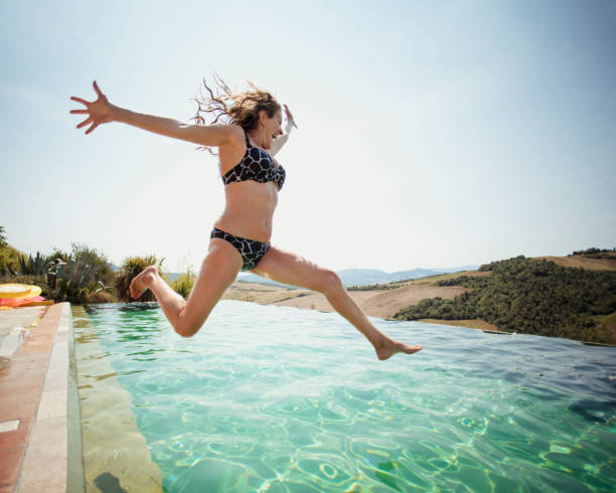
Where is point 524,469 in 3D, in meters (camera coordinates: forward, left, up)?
(1.99, -1.39, -1.43)

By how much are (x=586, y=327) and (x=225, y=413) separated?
28.8 ft

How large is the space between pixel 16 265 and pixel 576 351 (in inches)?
757

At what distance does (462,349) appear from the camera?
17.4 ft

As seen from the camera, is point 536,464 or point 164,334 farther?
point 164,334

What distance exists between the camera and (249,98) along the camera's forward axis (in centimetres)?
247

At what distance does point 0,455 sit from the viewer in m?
1.31

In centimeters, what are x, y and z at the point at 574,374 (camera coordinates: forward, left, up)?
(405, -348, -168)

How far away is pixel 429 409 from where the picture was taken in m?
2.85

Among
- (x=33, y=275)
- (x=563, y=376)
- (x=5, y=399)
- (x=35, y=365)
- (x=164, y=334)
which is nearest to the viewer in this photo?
(x=5, y=399)

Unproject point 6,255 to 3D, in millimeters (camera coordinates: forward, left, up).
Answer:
(16141, 15716, -446)

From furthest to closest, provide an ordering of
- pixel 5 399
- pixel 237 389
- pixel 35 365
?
1. pixel 237 389
2. pixel 35 365
3. pixel 5 399

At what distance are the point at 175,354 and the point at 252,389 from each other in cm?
183

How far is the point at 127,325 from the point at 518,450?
269 inches

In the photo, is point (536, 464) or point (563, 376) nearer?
point (536, 464)

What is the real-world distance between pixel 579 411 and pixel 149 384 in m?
4.24

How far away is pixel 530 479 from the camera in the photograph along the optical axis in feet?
6.19

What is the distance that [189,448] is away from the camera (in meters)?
2.10

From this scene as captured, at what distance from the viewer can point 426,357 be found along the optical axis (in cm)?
475

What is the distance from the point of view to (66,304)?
7211 millimetres

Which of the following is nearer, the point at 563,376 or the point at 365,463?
the point at 365,463

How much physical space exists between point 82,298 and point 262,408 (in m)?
9.55

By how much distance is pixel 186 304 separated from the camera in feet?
7.16
